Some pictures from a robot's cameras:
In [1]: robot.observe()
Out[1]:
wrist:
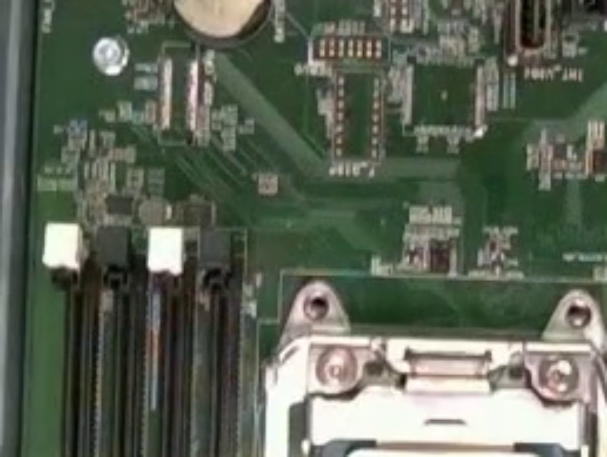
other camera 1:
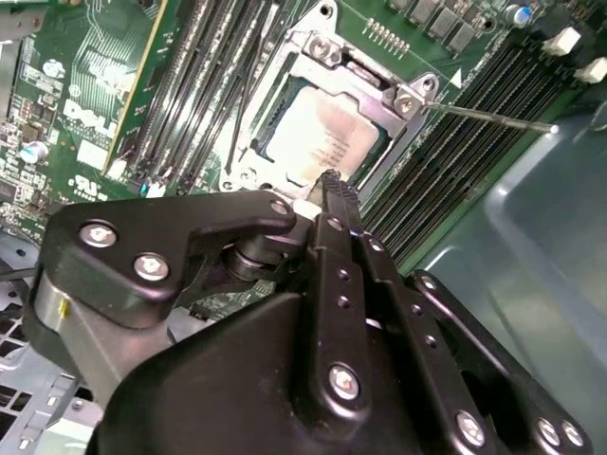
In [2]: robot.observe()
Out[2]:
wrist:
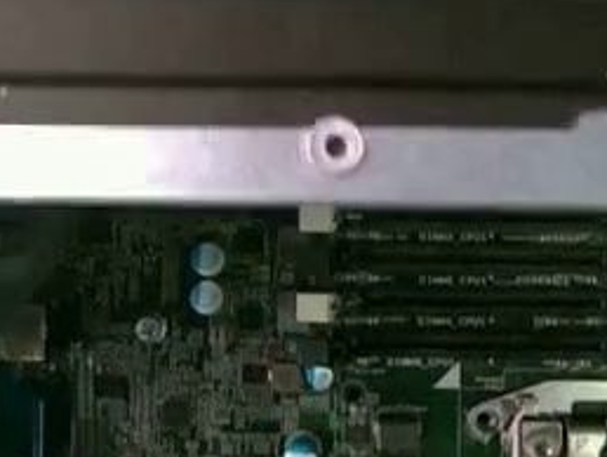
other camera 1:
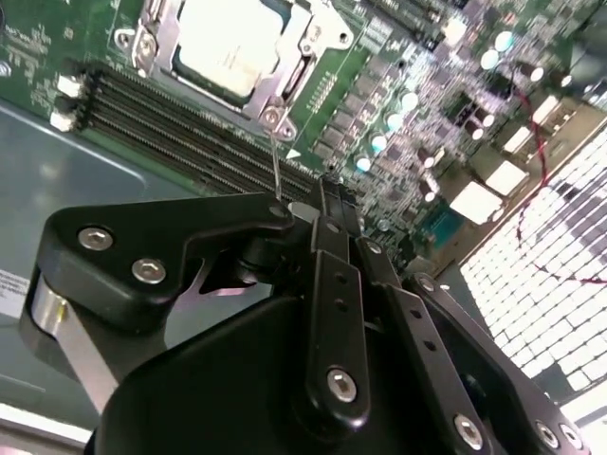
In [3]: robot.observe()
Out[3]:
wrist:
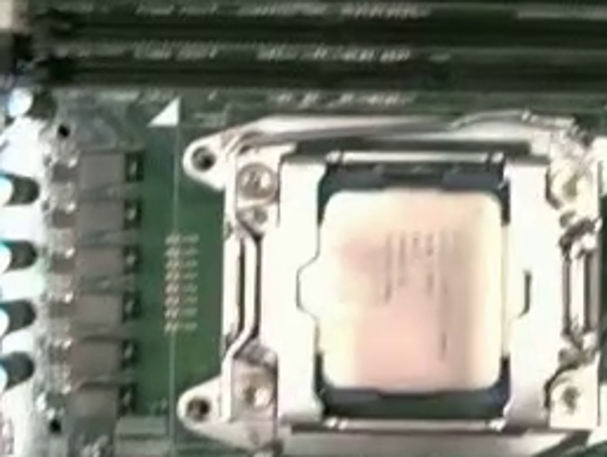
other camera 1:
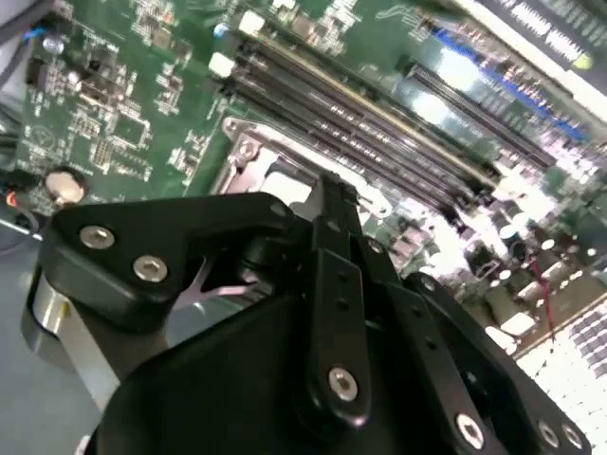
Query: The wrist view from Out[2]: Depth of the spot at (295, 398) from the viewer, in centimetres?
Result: 23.1 centimeters
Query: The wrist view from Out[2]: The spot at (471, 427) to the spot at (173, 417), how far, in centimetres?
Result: 7.2 centimeters
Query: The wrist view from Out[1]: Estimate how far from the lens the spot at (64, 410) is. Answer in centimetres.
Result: 20.3 centimeters
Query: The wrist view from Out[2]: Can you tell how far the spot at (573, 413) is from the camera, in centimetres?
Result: 22.5 centimeters
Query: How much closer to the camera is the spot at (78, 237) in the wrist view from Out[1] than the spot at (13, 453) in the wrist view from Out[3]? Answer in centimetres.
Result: 2.9 centimeters
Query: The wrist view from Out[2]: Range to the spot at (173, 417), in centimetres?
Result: 23.2 centimeters
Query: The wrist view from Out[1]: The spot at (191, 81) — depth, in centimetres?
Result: 20.2 centimeters
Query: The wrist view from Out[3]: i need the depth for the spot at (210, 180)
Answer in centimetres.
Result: 21.2 centimeters
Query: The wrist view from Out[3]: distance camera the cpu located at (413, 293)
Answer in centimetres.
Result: 20.3 centimeters
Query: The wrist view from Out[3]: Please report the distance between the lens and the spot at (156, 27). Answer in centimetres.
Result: 21.1 centimeters
